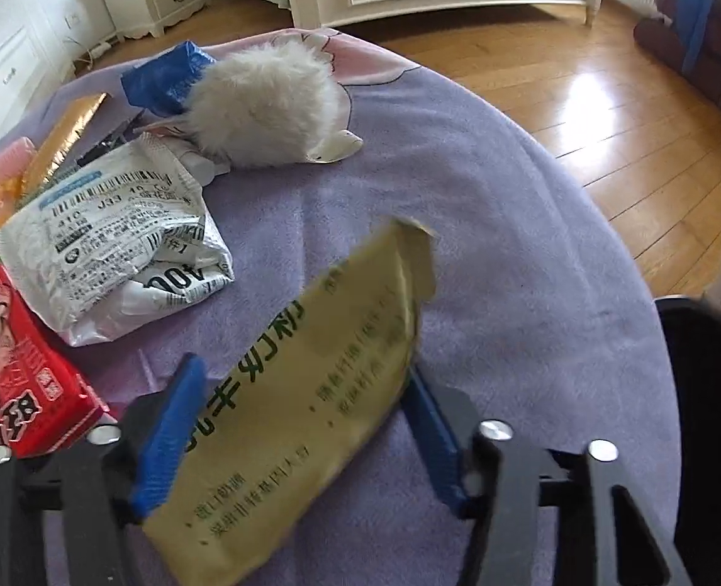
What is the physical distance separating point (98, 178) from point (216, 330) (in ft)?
0.31

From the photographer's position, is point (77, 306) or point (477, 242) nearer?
point (77, 306)

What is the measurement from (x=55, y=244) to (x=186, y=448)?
0.10 metres

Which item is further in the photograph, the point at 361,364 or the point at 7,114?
the point at 7,114

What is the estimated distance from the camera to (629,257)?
0.470ft

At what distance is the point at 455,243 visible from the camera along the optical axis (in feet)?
0.49

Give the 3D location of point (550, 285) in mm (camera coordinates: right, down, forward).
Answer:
(73, -2, 135)

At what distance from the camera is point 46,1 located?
1.17m

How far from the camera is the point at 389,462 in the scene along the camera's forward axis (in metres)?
0.11

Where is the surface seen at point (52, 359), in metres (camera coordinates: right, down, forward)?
(-0.102, 0.025, 0.099)

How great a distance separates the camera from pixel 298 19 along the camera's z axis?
1.10 metres

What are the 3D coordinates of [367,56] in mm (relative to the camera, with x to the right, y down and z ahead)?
(9, -149, 213)

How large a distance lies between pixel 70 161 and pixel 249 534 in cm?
25.5

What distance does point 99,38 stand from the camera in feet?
5.42

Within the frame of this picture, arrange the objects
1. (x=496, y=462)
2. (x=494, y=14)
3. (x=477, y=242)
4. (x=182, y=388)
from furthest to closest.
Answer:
(x=494, y=14) → (x=477, y=242) → (x=182, y=388) → (x=496, y=462)

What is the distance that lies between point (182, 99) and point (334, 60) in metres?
0.11

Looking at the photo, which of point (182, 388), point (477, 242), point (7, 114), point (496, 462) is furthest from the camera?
point (7, 114)

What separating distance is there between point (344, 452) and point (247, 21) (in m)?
2.24

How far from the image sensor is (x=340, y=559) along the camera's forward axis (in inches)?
3.81

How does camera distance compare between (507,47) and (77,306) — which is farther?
(507,47)

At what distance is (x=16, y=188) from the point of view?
0.19m

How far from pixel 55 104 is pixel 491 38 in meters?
1.77

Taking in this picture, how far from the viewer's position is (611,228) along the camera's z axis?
0.15 m
